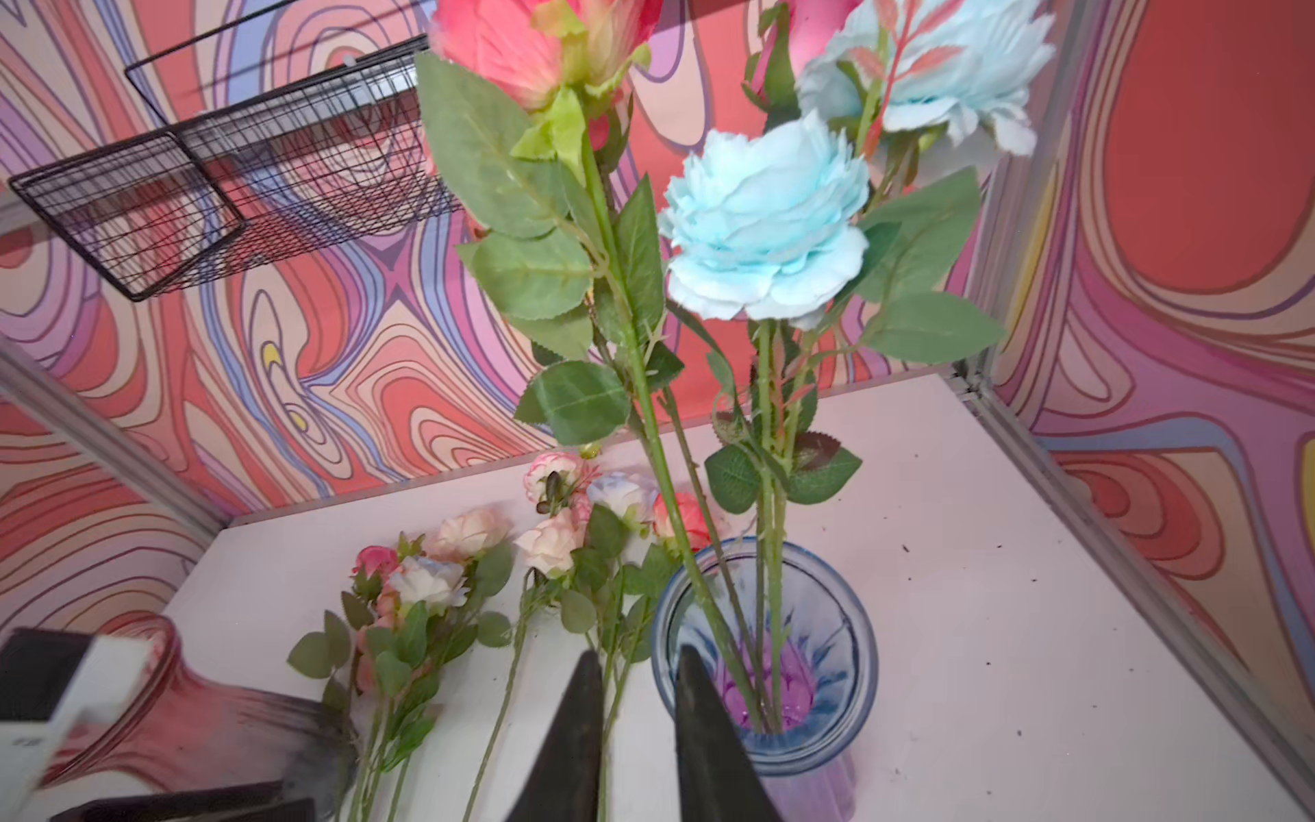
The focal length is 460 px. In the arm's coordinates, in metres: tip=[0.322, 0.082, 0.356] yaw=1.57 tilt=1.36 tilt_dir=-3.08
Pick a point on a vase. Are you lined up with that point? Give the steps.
Vase: pixel (801, 760)
Where the gripper would land if lowered vertically: below the image
Error right in the image: about 0.037 m
Error up in the image: about 0.017 m
Image right, in the arm's axes = (cos(yaw), sin(yaw)) = (cos(1.57), sin(1.57)) = (0.001, 1.000)
Image up, in the arm's axes = (-sin(yaw), cos(yaw)) = (-1.000, 0.001)
Move = error right * image right + error up * image up = 0.037 * (0.001, 1.000) + 0.017 * (-1.000, 0.001) = (-0.017, 0.037) m
New position = tip + move = (0.322, 0.082) + (-0.017, 0.037) = (0.305, 0.119) m
Length of the move = sqrt((-0.017)^2 + 0.037^2) = 0.041 m
Lined up (within 0.02 m)? 0.041 >= 0.02, so no
